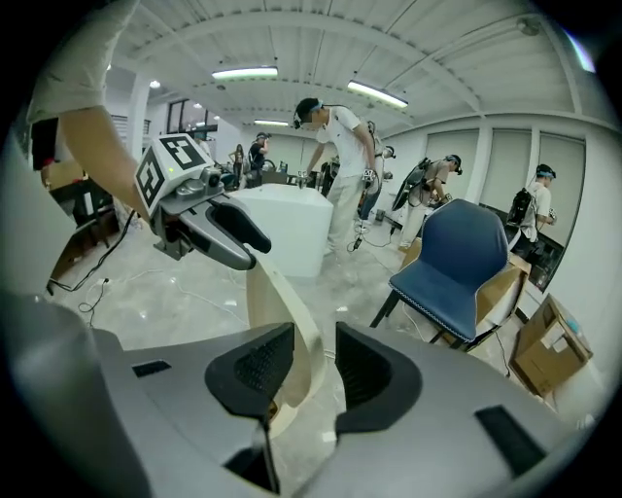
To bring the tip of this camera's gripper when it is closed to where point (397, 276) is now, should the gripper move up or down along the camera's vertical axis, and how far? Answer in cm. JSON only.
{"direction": "down", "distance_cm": 4.9}

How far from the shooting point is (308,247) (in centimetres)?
106.2

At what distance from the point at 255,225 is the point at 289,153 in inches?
243.33

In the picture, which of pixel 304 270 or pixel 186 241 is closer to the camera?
pixel 186 241

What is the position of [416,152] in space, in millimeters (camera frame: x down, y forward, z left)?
(-2547, 2890, -2589)

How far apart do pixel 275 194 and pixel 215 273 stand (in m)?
0.786

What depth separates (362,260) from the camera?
155.7 cm

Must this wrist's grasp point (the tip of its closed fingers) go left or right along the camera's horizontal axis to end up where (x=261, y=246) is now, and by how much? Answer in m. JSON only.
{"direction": "left", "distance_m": 0.068}

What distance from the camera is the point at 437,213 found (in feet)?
2.022

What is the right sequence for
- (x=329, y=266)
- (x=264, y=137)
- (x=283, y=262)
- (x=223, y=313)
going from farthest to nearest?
(x=264, y=137), (x=329, y=266), (x=283, y=262), (x=223, y=313)

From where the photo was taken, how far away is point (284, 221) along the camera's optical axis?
3.116 feet

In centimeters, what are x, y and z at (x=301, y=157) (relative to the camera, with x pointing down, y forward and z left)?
(-369.7, 514.8, 49.9)

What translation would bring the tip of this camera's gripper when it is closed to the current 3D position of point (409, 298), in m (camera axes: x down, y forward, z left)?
(0.111, 0.356, -0.346)

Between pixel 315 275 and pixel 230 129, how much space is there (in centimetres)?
681.0

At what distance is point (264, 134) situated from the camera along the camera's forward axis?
2.234 metres

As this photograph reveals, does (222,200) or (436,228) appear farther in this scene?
(436,228)

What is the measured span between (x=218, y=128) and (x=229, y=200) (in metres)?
7.376

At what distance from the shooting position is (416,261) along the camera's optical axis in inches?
28.73

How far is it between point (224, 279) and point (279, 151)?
5.717 metres

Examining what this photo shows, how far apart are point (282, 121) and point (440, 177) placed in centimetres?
508.7

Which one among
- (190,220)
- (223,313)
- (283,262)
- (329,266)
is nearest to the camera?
(190,220)

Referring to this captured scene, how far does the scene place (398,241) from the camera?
2372mm

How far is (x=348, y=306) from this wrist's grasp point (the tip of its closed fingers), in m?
0.930

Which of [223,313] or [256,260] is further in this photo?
[223,313]

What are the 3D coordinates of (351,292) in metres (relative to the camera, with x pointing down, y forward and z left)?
(0.305, 1.088, -0.280)

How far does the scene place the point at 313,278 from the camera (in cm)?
116.8

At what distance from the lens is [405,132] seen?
3.072 m
